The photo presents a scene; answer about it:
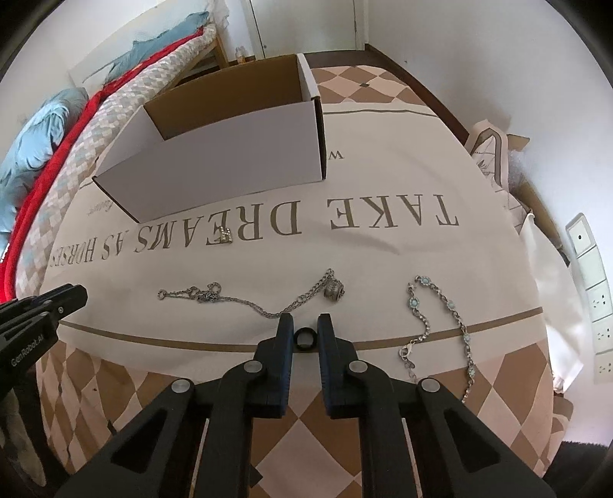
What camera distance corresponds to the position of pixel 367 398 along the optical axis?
63 millimetres

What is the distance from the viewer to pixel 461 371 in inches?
4.14

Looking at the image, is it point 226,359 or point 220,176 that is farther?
point 220,176

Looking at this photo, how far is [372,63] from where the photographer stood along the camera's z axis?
123.1 cm

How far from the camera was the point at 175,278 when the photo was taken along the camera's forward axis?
0.505 ft

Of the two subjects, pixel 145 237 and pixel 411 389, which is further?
pixel 145 237

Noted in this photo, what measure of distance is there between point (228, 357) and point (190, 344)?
0.093 ft

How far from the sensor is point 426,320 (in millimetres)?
121

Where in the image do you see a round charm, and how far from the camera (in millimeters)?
(334, 289), 137 millimeters

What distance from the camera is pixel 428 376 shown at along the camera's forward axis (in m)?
0.109

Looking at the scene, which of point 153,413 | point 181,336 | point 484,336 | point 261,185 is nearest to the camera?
point 153,413

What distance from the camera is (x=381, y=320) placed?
0.126m

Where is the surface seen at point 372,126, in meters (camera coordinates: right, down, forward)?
(0.067, -0.132, 0.199)

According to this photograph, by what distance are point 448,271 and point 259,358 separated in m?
0.123

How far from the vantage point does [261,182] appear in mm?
166

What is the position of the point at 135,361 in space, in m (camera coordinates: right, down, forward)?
(-0.124, 0.074, 0.129)

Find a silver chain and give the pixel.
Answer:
[245,302]

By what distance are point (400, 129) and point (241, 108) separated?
0.167m

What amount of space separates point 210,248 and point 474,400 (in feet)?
0.668
